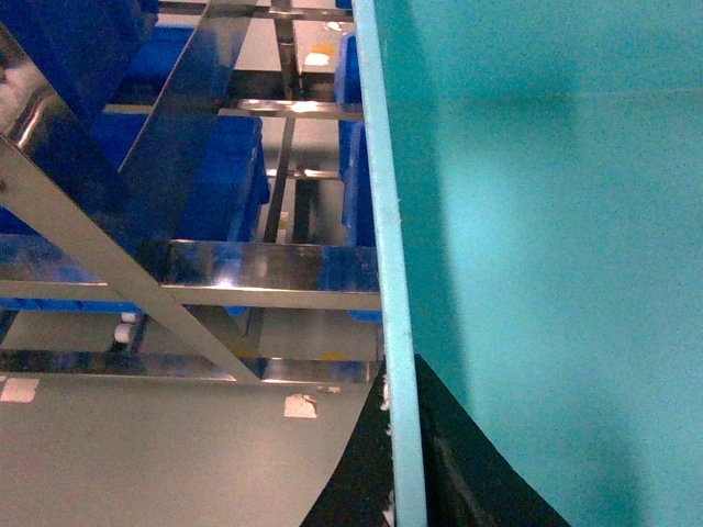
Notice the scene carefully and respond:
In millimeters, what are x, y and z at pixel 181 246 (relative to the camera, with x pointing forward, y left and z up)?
(312, 125, 19)

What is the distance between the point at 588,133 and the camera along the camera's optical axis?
18.8 cm

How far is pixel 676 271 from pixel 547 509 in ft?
0.498

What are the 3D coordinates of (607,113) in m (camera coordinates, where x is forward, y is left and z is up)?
(0.193, -0.107, 0.069)

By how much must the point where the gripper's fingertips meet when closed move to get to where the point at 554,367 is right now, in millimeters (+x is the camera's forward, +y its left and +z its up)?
(60, -61, -11)

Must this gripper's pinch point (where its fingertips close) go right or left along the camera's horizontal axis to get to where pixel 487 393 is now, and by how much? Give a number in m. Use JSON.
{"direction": "right", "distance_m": 0.036}

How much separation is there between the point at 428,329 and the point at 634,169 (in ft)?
0.365

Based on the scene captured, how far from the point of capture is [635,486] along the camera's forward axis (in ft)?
0.491

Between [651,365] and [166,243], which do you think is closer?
[651,365]

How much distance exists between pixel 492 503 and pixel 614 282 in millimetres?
137

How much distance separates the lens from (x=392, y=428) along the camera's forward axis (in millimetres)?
72

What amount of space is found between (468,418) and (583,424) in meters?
0.103

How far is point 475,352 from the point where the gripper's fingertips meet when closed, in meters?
0.069

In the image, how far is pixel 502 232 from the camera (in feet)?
0.569

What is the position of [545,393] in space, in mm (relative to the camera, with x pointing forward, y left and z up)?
(157, -65, -43)

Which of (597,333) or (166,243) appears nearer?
(597,333)

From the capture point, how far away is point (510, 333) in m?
0.163

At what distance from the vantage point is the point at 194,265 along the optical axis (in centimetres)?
30.3

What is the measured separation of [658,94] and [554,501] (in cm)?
17.7

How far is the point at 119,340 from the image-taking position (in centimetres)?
72.8

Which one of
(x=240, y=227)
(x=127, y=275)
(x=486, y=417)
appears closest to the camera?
(x=486, y=417)

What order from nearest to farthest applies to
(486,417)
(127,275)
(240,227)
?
(486,417)
(127,275)
(240,227)

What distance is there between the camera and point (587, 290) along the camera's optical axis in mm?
168

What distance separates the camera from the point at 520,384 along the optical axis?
0.158 m

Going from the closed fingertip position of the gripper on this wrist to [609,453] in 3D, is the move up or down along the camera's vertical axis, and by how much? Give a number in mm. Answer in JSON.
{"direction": "down", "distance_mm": 40}

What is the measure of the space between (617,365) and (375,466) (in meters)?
0.131

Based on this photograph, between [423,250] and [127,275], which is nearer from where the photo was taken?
[423,250]
